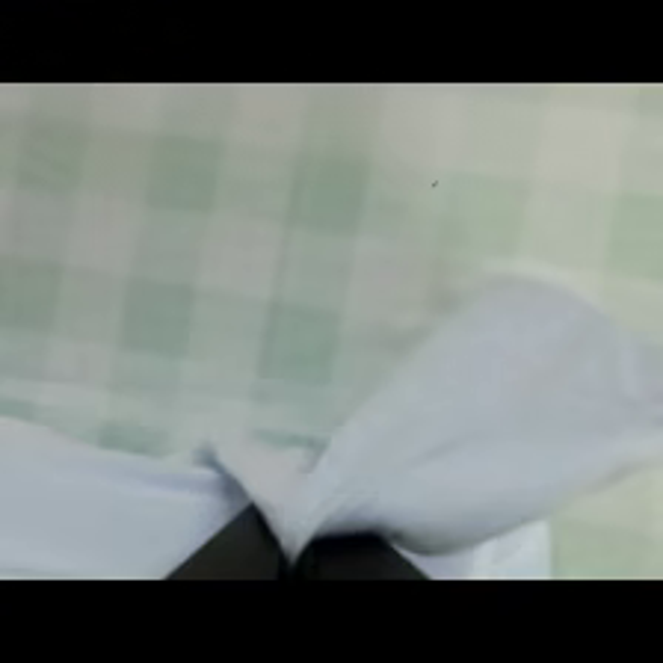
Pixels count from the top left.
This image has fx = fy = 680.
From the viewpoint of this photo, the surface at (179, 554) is 28 centimeters away.
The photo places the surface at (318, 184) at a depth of 29 centimeters.
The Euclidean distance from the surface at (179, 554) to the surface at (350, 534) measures 14 centimeters.
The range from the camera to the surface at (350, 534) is 15 centimeters.
